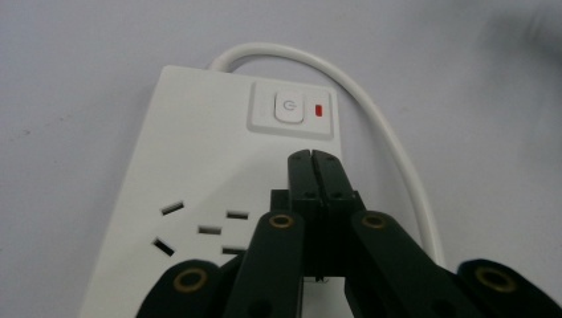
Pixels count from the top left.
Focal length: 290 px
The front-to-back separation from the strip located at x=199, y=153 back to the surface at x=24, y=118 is 2 cm.
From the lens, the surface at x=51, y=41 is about 16 cm away.
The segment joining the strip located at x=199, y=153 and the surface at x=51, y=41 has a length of 12 cm.
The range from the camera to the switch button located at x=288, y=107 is 13 cm.
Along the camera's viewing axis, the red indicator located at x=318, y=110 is 13 cm out.
